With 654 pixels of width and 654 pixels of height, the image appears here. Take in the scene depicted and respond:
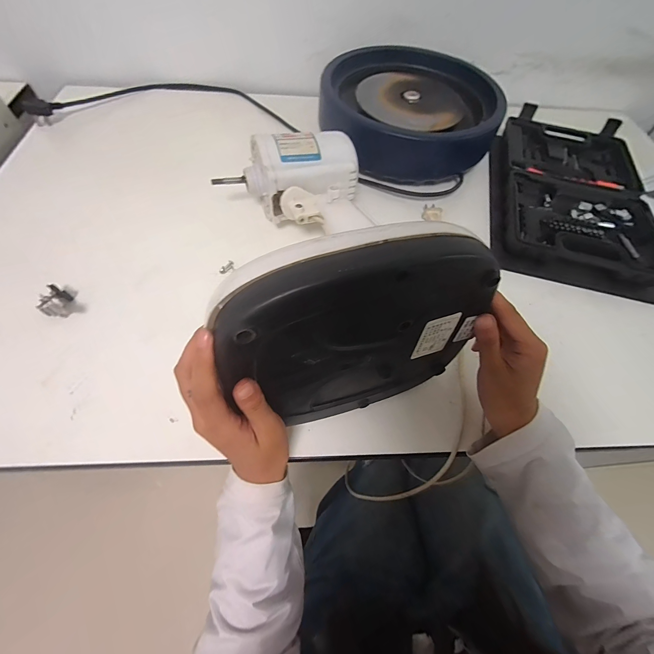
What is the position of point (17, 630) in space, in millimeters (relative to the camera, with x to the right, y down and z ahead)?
(-898, 881, 880)

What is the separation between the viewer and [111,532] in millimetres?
1102

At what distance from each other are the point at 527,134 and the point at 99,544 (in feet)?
5.575

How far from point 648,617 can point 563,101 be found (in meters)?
0.931

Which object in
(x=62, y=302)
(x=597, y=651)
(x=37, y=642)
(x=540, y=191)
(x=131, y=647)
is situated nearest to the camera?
(x=597, y=651)

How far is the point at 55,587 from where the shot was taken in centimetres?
95.7

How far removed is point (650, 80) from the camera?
23.21 inches

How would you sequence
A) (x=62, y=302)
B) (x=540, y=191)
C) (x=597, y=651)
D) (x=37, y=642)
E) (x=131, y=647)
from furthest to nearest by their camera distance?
(x=131, y=647) → (x=37, y=642) → (x=540, y=191) → (x=62, y=302) → (x=597, y=651)

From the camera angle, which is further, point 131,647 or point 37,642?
point 131,647

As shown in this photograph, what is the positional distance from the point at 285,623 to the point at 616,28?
104.6 cm

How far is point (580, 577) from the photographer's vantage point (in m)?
0.260

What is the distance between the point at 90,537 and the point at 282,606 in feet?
3.979

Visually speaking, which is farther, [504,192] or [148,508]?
[148,508]

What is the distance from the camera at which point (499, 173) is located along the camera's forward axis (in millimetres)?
517

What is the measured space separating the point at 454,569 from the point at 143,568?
1286 mm

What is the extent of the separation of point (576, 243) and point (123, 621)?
1.671 m

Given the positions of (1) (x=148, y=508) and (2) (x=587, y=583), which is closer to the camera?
(2) (x=587, y=583)

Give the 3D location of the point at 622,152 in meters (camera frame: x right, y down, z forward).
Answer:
(0.525, -0.310, 0.539)

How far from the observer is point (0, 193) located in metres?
0.472

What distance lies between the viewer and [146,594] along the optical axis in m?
1.111

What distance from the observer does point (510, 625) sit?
0.326 metres

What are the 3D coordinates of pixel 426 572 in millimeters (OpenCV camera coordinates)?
(130, 320, 394)

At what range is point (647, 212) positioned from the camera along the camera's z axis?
1.489 feet
